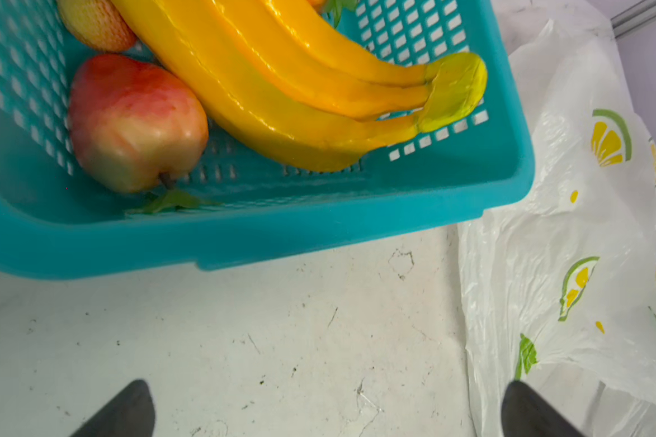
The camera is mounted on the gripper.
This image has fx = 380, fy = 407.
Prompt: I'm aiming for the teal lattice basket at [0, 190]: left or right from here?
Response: left

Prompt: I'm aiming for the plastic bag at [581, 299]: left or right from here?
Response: right

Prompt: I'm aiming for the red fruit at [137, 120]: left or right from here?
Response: left

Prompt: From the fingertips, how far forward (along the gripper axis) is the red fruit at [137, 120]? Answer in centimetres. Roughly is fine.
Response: 10 centimetres

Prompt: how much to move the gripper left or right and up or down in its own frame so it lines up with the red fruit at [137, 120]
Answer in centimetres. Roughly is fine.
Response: 8 centimetres left and 4 centimetres up

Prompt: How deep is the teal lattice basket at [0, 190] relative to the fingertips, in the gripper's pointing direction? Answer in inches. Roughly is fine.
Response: 1 inch

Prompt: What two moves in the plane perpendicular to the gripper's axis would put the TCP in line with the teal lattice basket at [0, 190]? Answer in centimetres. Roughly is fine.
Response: 8 centimetres left and 4 centimetres up

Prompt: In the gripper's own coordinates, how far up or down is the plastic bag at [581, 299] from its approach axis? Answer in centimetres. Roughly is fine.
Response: 16 centimetres down

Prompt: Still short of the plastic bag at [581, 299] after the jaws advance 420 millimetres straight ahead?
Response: nope

